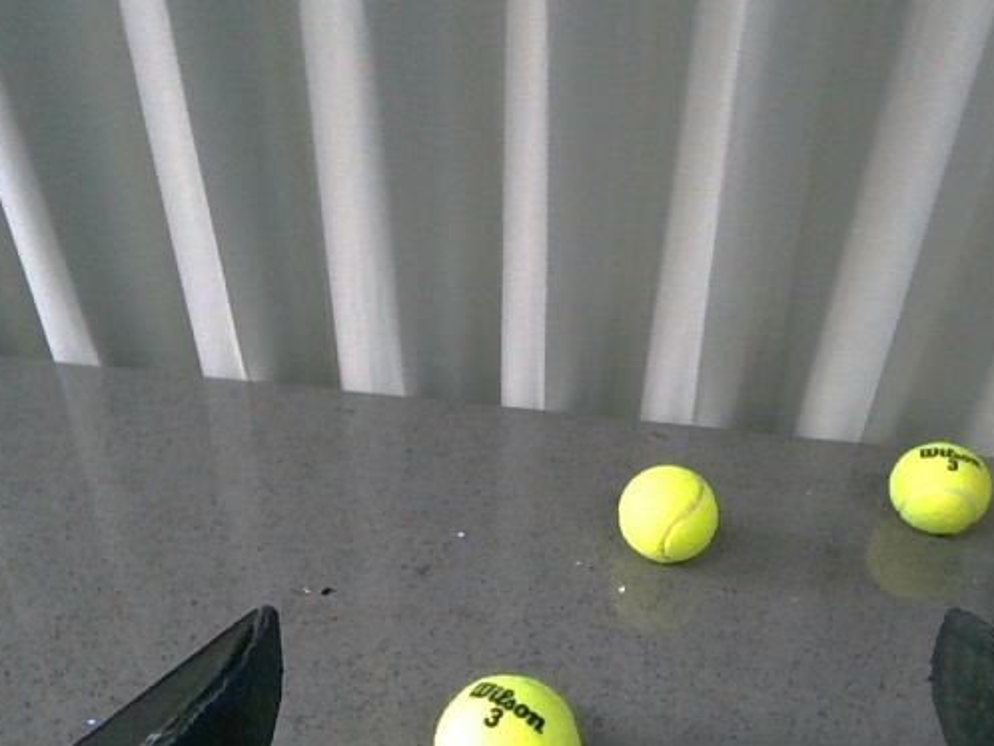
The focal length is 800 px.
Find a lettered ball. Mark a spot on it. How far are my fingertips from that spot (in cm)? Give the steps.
Where the fingertips would meet: pixel (598, 642), depth ≈ 10.2 cm
Lettered ball: pixel (939, 483), depth ≈ 57.6 cm
Forward = object depth - fingertip depth = 57.6 - 10.2 = 47.4 cm
Right of the fingertips ≈ 29.0 cm
Down from the fingertips ≈ -1.5 cm
Straight-line distance = sqrt(forward^2 + right^2 + down^2) = sqrt(47.4^2 + 29.0^2 + (-1.5)^2) = 55.6 cm
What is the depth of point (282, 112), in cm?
64.5
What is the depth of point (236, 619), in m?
0.486
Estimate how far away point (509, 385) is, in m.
0.739
